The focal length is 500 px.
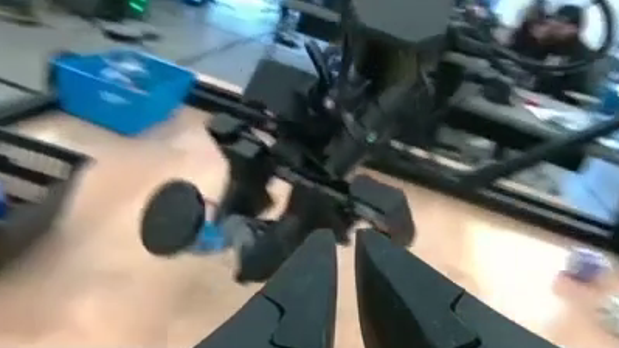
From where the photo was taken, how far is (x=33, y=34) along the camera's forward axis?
11.125ft

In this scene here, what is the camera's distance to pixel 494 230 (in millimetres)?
629

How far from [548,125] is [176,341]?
0.908 metres

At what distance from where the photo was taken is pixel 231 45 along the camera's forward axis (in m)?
4.190

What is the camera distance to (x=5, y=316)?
286 millimetres

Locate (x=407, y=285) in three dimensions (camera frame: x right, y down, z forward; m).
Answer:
(0.015, 0.017, 0.079)

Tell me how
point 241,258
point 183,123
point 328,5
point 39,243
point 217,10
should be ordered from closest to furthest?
point 241,258 → point 39,243 → point 183,123 → point 328,5 → point 217,10

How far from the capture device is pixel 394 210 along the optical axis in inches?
11.44

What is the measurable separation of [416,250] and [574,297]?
173 mm

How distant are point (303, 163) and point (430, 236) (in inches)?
10.35

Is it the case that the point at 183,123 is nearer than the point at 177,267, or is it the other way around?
the point at 177,267

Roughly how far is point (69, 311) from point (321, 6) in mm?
944

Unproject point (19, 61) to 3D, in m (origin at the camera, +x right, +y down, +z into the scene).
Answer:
(-1.705, -0.661, 2.867)

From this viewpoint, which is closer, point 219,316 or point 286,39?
point 219,316

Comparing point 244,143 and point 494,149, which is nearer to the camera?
point 244,143

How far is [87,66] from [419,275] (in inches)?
22.92

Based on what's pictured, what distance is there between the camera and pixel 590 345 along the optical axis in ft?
1.490

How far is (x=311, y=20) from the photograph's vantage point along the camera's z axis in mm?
1112

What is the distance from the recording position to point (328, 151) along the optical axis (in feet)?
1.104

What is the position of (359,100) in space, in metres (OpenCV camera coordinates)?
(0.033, -0.049, 0.334)

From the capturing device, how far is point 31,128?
502 mm

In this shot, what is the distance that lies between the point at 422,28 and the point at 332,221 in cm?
13.0

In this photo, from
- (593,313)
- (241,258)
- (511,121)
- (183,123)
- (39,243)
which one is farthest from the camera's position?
(511,121)
